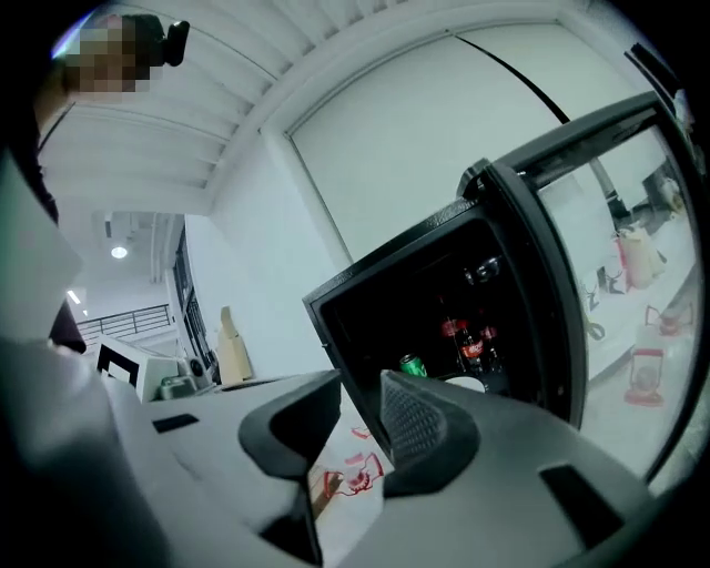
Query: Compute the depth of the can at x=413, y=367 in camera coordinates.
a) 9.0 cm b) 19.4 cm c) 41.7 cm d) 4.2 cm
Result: c
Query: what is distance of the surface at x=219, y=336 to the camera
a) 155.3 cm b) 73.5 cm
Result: a
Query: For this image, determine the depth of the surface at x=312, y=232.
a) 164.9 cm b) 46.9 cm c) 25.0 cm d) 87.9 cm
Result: d
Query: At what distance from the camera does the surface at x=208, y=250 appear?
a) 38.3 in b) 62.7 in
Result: b
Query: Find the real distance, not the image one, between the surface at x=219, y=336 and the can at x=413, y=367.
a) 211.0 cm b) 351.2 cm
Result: a
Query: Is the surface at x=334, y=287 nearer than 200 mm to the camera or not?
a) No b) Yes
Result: a
